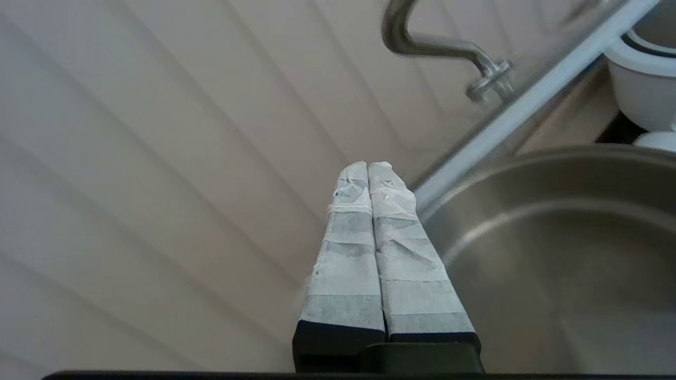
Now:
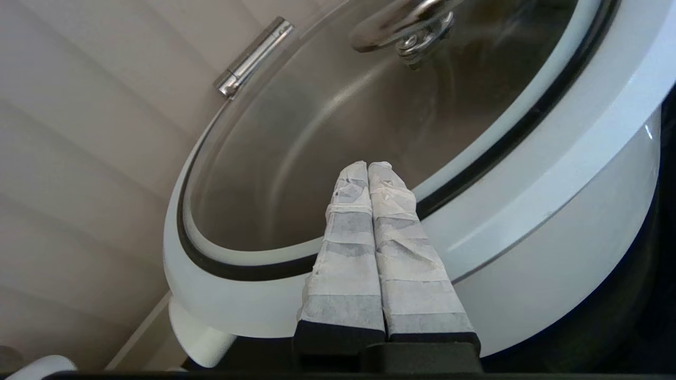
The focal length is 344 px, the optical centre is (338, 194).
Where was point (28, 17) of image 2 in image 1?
[269, 172]
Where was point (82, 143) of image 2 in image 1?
[276, 258]
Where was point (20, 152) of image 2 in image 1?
[237, 266]
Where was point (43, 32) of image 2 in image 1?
[275, 181]
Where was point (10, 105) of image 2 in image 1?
[241, 232]
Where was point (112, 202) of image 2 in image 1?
[283, 303]
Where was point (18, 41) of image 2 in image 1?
[259, 188]
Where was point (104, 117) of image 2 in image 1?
[295, 238]
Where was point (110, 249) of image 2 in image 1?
[272, 341]
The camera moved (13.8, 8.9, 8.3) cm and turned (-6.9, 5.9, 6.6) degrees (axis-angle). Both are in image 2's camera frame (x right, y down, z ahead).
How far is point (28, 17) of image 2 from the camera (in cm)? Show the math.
Same point in image 1: (269, 172)
Lens distortion: small
With the camera's turn undone = (269, 172) rotated by (6.9, -5.9, -6.6) degrees = (225, 139)
Disparity in x = 225 − 28 = 197 px
Pixels from centre = 225 − 338 = -113 px
Depth = (focal length × move right − pixels from centre × move ahead) / disparity = (344 × 13.8 − (-113) × 8.3) / 197 = (4747.2 − (-937.9)) / 197 = 5685.1 / 197 = 28.9 cm
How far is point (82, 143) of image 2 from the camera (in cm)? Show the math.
Same point in image 1: (276, 258)
Lens distortion: small
With the camera's turn undone = (276, 258) rotated by (6.9, -5.9, -6.6) degrees = (246, 226)
Disparity in x = 246 − 82 = 164 px
Pixels from centre = 246 − 338 = -92 px
Depth = (focal length × move right − pixels from centre × move ahead) / disparity = (344 × 13.8 − (-92) × 8.3) / 164 = (4747.2 − (-763.6)) / 164 = 5510.8 / 164 = 33.6 cm
